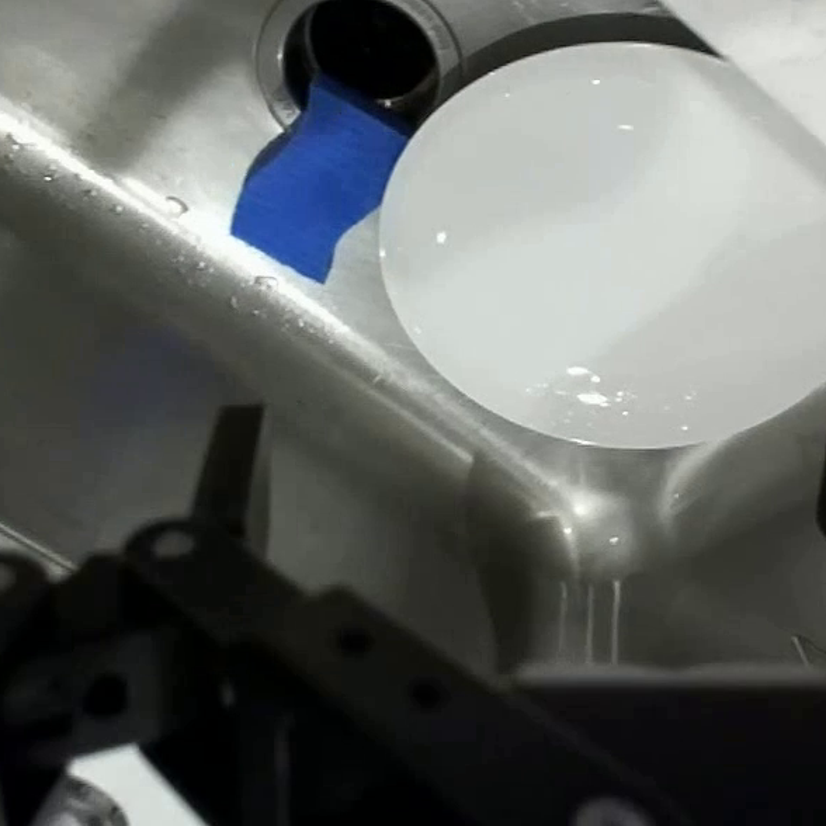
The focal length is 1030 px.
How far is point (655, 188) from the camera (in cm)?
54.1
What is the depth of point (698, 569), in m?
0.634
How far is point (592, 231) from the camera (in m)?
0.567
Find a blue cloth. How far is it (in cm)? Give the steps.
Location: (313, 190)
Endpoints: (269, 145), (366, 214)
Size in the image = √((366 - 269)² + (214 - 145)²) = 119 px
Physical size ≈ 6.9 cm
Depth = focal length × physical size / size in the image = 1030 × 6.9 / 119 = 59.7 cm
